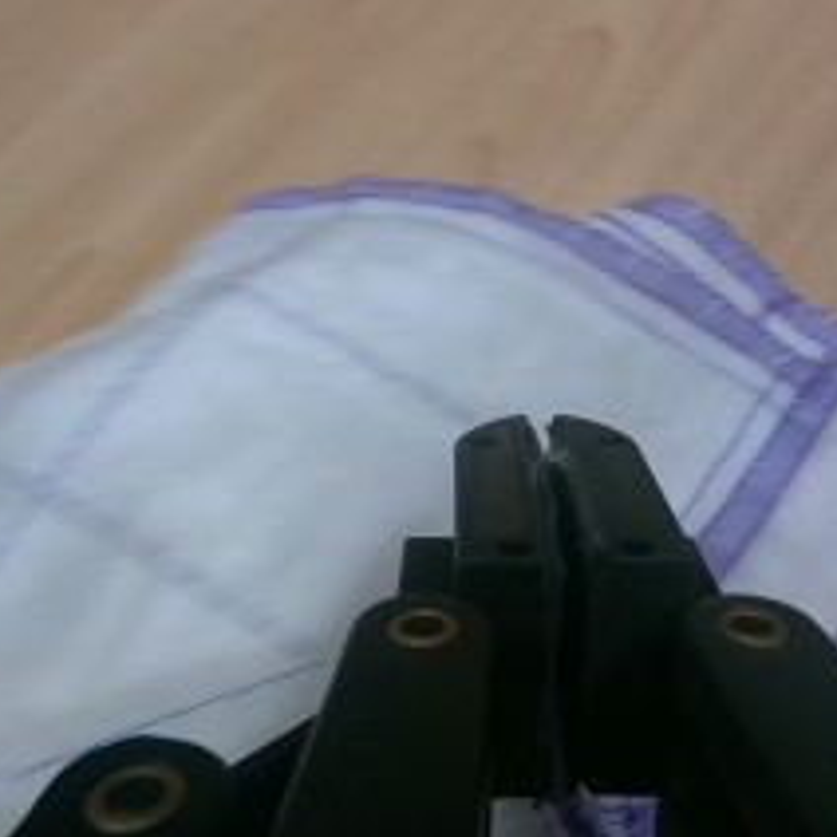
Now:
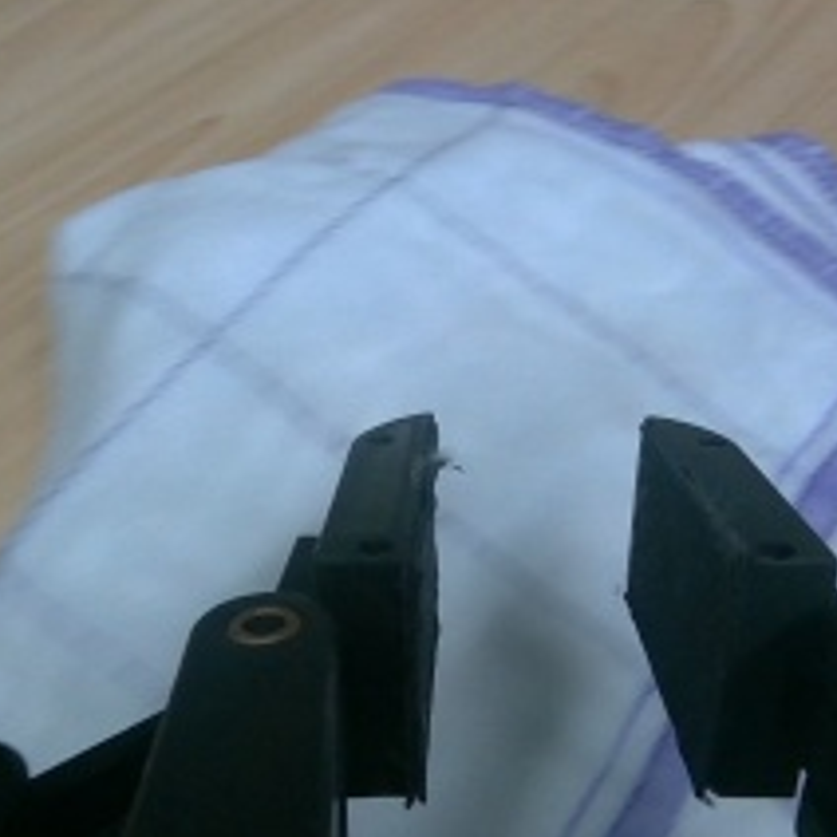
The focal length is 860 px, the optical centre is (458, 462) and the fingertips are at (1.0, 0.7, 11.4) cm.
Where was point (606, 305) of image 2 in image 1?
[465, 389]
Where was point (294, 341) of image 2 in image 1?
[132, 477]
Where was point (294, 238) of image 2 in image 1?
[122, 362]
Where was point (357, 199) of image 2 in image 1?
[192, 310]
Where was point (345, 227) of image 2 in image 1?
[180, 341]
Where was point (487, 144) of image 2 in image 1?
[334, 233]
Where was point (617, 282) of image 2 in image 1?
[476, 360]
